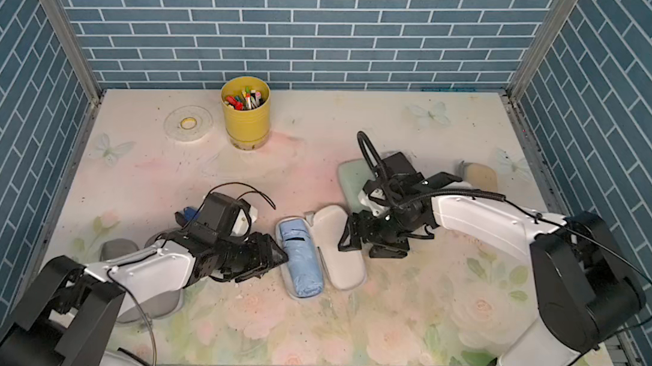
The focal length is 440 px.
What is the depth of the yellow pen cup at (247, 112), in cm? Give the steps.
Endpoints: (224, 112), (270, 112)
True size ≈ 10.6 cm
Size in the image = 270 - 224 = 46 px
Distance from the camera = focal length × true size / size in the image = 440 × 10.6 / 46 = 101.4 cm
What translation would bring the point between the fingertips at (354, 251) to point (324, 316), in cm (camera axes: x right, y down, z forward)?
-6.3, 11.7, -3.6
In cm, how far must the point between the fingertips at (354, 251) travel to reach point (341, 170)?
20.7
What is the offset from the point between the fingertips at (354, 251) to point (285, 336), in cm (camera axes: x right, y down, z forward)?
-13.8, 14.3, -6.2
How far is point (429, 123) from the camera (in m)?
1.178
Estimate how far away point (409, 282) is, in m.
0.898
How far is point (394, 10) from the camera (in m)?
1.068
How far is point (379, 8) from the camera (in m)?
1.066
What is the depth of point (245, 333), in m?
0.834
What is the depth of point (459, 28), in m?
1.111
